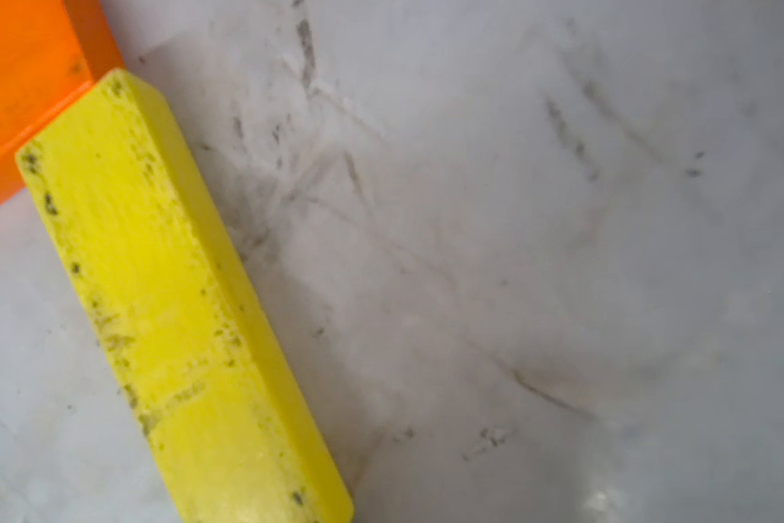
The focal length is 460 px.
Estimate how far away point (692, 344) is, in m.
0.076
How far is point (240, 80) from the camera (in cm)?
9.0
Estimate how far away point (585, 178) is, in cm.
7.7
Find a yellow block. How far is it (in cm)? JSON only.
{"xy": [114, 184], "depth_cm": 8.3}
